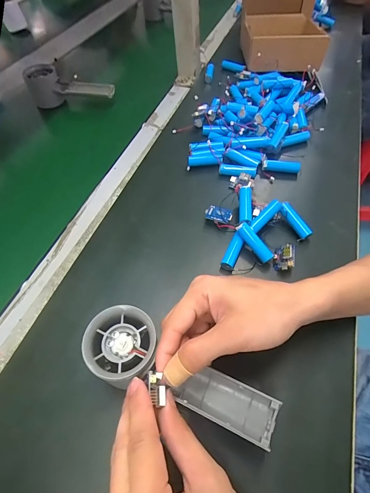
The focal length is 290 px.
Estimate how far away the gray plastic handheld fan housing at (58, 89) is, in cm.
52.8
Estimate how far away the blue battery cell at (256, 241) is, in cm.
32.0
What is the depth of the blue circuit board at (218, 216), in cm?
35.1
